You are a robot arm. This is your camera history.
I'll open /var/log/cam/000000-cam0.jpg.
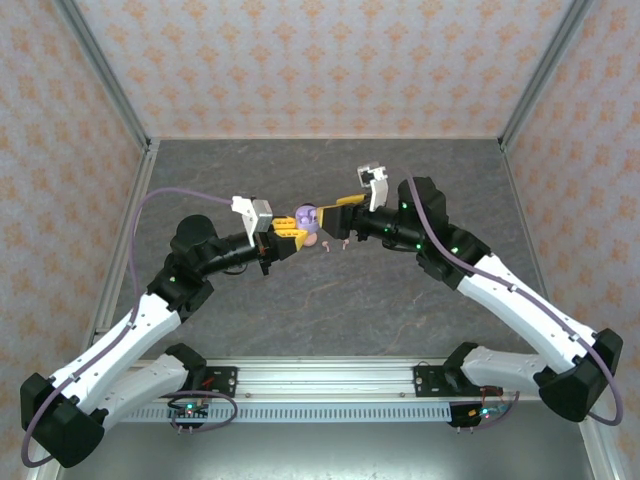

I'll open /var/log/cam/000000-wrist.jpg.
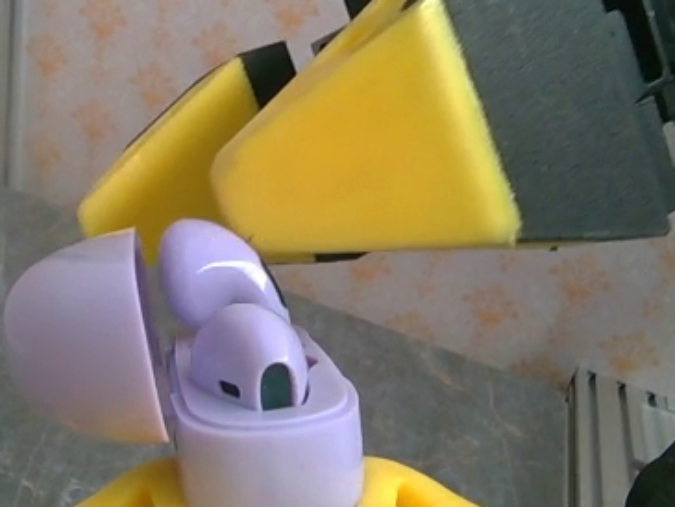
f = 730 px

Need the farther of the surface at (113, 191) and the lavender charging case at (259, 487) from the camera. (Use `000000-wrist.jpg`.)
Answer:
the surface at (113, 191)
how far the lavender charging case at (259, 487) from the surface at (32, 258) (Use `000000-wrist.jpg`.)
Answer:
about 71.4 cm
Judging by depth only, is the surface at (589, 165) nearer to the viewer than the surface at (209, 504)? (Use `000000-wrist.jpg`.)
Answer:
no
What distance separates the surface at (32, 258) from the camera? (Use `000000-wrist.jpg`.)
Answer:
about 71.6 cm
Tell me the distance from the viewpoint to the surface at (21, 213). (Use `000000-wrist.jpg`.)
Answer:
about 79.3 cm
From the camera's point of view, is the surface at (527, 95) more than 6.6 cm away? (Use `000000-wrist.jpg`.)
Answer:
yes
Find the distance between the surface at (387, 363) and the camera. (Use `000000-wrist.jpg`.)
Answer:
about 71.1 cm
